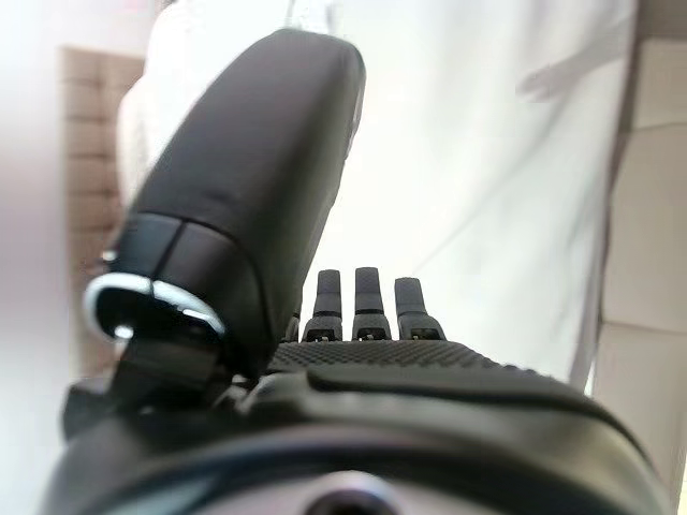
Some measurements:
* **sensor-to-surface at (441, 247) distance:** 37.7 cm.
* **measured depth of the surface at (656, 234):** 37.1 cm.
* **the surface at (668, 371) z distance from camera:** 38.1 cm.
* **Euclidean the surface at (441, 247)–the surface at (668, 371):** 31.1 cm.
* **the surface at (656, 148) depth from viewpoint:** 36.2 cm.
